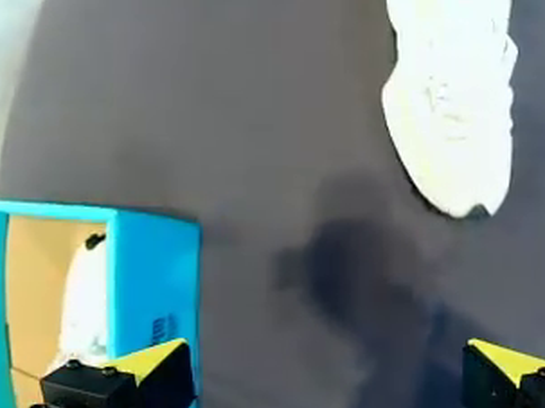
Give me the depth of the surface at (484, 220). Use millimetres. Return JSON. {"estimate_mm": 317}
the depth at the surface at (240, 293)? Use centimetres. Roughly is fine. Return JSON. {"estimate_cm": 36}
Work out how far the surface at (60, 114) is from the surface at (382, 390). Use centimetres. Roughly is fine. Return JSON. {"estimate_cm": 49}
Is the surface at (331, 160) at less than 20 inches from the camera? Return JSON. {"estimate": true}
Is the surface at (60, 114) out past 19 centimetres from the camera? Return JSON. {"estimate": true}
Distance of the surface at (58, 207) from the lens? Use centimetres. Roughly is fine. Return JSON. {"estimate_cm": 24}
